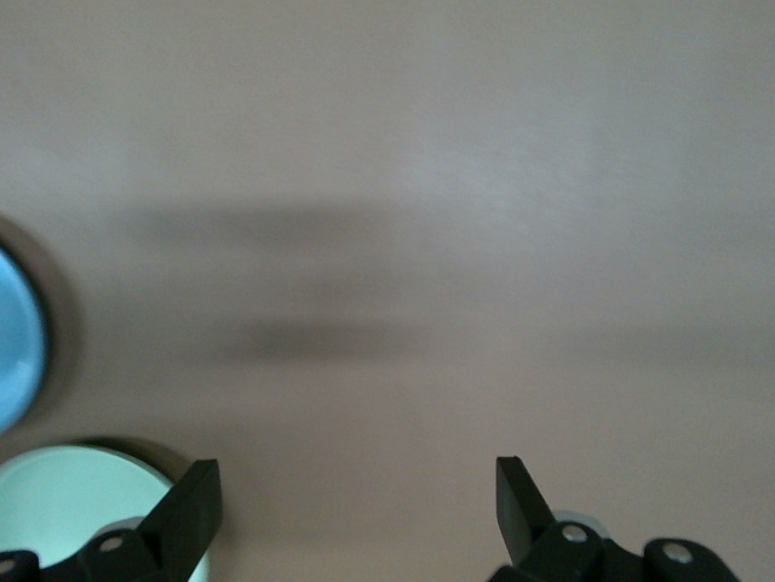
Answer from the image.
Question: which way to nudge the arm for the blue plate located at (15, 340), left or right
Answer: Left

